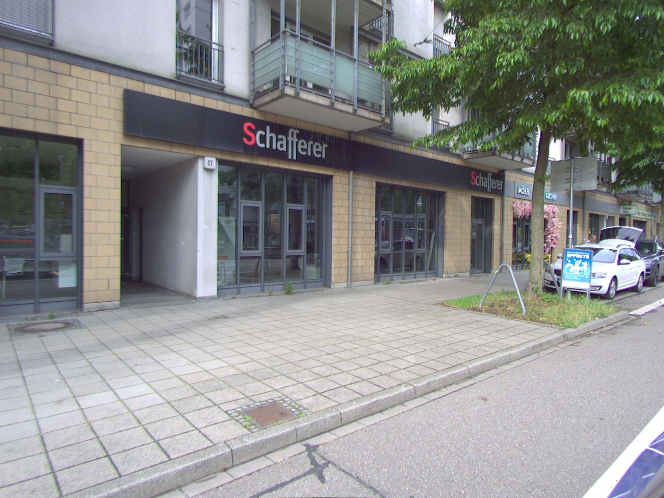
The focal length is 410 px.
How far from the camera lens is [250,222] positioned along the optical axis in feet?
62.5

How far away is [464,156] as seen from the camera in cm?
1499

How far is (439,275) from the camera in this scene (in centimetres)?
1486

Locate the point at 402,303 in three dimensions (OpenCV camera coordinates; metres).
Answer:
(1.51, 1.12, 8.90)

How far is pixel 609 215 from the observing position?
2612cm

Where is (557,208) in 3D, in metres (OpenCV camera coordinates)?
(11.16, -1.91, 20.42)

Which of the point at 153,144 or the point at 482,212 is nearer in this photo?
the point at 153,144

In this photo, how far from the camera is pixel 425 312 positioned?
26.3 ft

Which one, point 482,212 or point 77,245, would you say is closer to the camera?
point 77,245

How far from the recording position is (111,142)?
7478mm

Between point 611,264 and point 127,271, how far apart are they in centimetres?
1418

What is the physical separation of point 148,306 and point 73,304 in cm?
128

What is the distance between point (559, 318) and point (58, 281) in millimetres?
9227

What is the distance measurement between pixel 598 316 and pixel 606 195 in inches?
848

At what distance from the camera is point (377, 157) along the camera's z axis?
1192 cm

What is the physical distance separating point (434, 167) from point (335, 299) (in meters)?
6.63

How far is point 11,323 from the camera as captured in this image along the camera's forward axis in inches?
246

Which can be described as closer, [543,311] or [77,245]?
[77,245]

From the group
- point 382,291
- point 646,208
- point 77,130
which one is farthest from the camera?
point 646,208

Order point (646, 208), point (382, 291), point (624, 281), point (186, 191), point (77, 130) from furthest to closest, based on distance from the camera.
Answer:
point (646, 208)
point (624, 281)
point (382, 291)
point (186, 191)
point (77, 130)

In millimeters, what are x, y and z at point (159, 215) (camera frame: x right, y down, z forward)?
(-4423, -831, 10517)

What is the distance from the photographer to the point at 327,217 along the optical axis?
37.4 feet

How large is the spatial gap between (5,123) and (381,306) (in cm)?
724
